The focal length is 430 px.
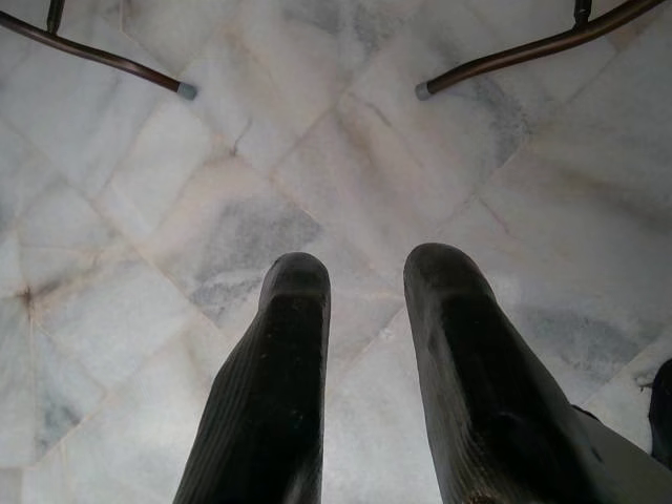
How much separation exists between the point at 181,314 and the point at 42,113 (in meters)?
0.520

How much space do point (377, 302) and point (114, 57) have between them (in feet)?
1.957

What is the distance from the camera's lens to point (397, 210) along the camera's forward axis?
0.683 m

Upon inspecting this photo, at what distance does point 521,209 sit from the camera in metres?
0.645

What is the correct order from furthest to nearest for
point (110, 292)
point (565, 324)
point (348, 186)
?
point (110, 292), point (348, 186), point (565, 324)

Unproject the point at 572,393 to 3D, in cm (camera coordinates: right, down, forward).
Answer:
(33.3, 20.1, 60.7)

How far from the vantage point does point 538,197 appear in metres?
0.642

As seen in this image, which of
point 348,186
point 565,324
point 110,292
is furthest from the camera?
point 110,292

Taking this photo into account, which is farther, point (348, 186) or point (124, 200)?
point (124, 200)

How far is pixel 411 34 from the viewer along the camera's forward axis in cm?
71.1

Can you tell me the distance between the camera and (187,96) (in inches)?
30.86

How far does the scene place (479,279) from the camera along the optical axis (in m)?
0.084

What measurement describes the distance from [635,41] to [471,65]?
0.267 m

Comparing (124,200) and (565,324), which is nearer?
(565,324)

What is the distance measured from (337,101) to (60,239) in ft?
1.928

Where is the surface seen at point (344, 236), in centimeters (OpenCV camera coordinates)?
(1.0, -2.5, 69.5)

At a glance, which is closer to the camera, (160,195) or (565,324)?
(565,324)

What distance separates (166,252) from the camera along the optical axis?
76.2cm

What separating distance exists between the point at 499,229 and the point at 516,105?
19.7 cm

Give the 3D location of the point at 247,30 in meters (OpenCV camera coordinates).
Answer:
(-0.167, -0.404, 0.780)

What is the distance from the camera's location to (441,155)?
0.678 meters

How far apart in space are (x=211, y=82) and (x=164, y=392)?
0.557 meters

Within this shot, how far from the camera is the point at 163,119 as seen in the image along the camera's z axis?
0.797 meters
